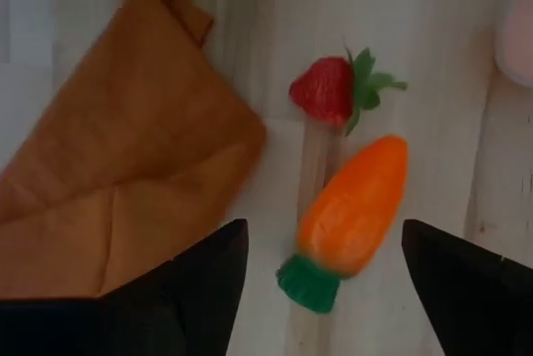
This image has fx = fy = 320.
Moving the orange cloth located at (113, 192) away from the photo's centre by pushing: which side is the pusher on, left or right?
right
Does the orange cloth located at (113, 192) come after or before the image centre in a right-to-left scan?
after
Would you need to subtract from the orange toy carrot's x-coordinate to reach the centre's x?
yes
